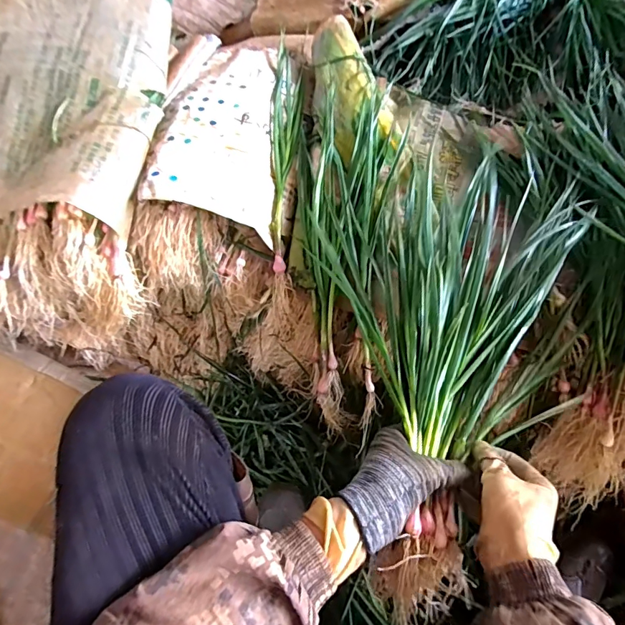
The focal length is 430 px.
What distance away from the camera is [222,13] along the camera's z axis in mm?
1177

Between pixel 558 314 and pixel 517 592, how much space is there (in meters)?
0.313

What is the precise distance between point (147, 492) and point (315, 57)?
2.405 ft

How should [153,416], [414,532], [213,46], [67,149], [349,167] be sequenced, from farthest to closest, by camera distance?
[213,46], [349,167], [67,149], [414,532], [153,416]

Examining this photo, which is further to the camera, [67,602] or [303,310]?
[303,310]

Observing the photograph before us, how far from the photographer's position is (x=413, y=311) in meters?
0.496

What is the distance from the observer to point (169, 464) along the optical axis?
334 millimetres

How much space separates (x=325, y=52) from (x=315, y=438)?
64.2cm

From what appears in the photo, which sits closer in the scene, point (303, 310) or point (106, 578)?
point (106, 578)

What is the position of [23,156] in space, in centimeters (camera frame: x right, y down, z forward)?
(-39.8, -21.4, 58.7)

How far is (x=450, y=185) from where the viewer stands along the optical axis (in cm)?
64.2

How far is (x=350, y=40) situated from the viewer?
0.719 metres

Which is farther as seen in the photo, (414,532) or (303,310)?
(303,310)

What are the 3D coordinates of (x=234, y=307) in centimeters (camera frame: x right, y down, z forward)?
(-12.1, -0.7, 65.8)

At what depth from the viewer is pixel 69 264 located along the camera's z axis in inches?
22.24

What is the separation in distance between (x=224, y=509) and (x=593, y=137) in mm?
642

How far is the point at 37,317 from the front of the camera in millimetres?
611

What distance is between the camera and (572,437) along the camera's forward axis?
0.490 meters

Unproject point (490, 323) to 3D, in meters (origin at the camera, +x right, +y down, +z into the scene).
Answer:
(0.189, 0.012, 0.453)

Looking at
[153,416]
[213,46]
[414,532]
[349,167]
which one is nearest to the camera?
[153,416]

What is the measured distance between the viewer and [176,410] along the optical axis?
13.97 inches

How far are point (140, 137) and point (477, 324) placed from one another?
1.675ft

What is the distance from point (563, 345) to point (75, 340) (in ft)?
2.220
